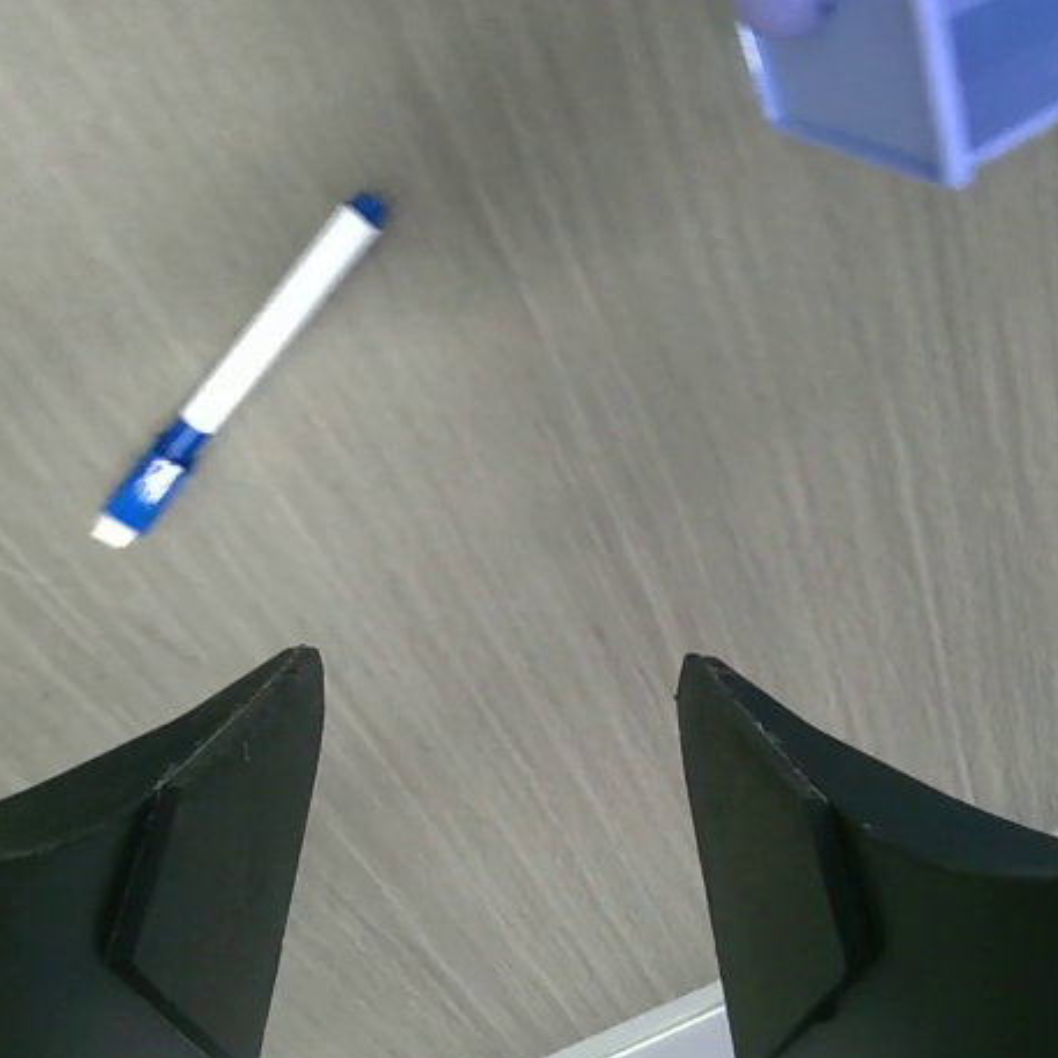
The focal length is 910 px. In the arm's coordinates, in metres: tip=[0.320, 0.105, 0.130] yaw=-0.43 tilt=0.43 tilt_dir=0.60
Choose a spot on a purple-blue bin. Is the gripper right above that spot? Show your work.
Purple-blue bin: pixel (924, 89)
Spot straight below the gripper: (411, 416)
Offset right in the image ≈ 0.084 m
Offset up in the image ≈ 0.083 m
Image right, in the arm's axes = (cos(yaw), sin(yaw)) = (cos(-0.43), sin(-0.43)) = (0.909, -0.417)
Image up, in the arm's axes = (-sin(yaw), cos(yaw)) = (0.417, 0.909)
Move = offset right × image right + offset up × image up = 0.084 × (0.909, -0.417) + 0.083 × (0.417, 0.909) = (0.111, 0.040) m
Goal = tip + move = (0.320, 0.105) + (0.111, 0.040) = (0.431, 0.145) m
Distance to move = √(0.111² + 0.040²) = 0.118 m
Lined up (within 0.02 m)? 0.118 ≥ 0.02, so no
